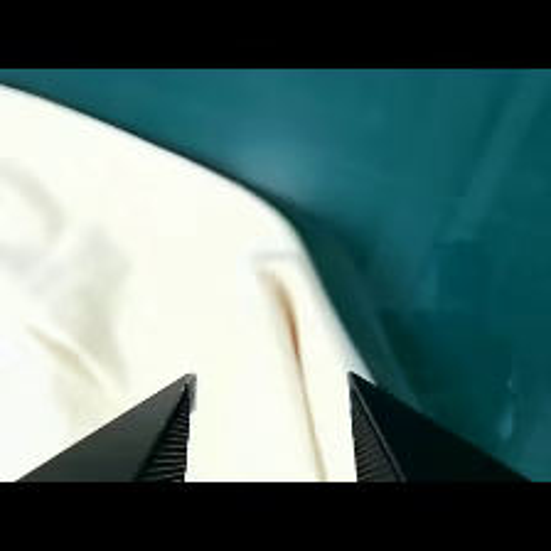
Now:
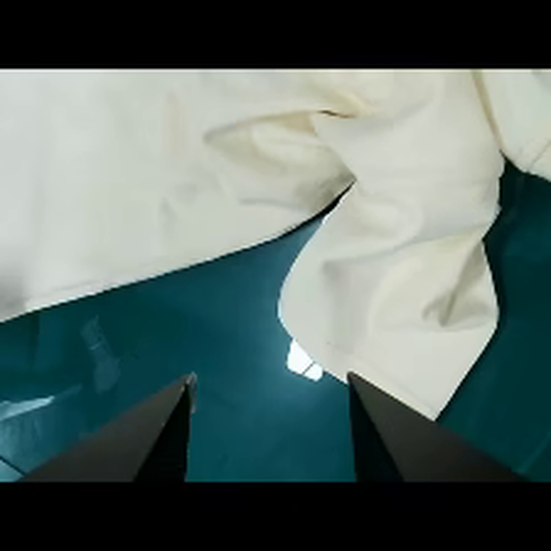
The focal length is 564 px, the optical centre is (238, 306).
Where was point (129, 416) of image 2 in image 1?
on the gripper
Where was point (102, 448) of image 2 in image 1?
on the gripper
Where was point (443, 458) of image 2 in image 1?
on the gripper
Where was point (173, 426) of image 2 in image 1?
on the gripper
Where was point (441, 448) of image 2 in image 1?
on the gripper
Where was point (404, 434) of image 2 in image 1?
on the gripper
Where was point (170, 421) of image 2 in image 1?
on the gripper
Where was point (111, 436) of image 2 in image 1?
on the gripper
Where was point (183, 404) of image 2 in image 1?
on the gripper
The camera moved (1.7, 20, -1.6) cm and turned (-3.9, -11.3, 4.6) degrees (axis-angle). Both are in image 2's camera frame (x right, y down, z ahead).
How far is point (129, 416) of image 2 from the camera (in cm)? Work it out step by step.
Same point in image 1: it moves with the camera, so can't triangulate
Depth: about 13.5 cm
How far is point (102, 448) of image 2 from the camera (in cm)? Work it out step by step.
Same point in image 1: it moves with the camera, so can't triangulate
Depth: about 11.7 cm
